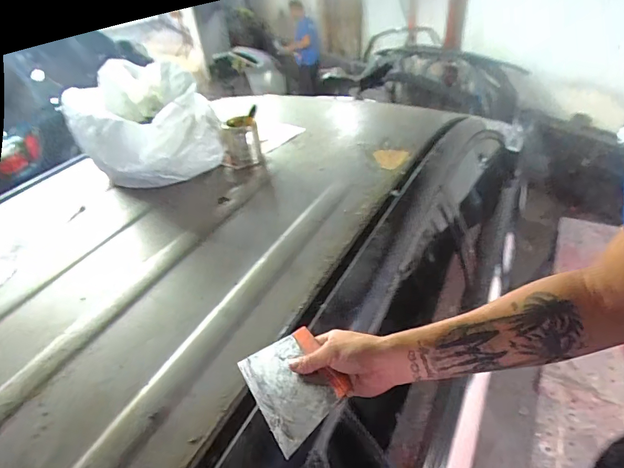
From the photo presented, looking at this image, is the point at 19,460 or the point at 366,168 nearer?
the point at 19,460

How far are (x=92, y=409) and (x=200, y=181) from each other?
1.911ft

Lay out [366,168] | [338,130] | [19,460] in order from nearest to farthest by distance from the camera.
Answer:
[19,460] < [366,168] < [338,130]

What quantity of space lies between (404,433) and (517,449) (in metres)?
1.003

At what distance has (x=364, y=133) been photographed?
3.784ft

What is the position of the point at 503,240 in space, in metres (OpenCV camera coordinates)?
(0.869, 0.027, 1.715)

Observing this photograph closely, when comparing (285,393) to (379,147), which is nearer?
(285,393)

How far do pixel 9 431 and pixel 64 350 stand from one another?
0.123 meters

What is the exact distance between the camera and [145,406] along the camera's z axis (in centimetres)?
53.8

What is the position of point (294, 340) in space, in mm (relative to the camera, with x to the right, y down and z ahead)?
(-24, 141, 501)

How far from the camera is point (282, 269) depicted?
0.725 m

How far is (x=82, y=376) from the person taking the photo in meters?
0.573

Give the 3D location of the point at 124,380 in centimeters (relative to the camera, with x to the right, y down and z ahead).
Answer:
(-28.3, 22.1, 57.1)

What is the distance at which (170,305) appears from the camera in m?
0.683

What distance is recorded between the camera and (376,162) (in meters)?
1.028

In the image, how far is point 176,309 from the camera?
0.677 meters

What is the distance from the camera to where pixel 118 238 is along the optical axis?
83.1 centimetres

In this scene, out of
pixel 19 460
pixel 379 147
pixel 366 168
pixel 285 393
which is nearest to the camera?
pixel 285 393

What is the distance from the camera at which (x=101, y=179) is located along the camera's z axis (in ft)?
3.299

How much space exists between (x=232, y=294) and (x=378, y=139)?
71.2 cm

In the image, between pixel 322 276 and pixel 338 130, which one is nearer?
pixel 322 276

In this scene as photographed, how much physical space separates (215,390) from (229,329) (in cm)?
10.1

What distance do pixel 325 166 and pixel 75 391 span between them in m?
0.745
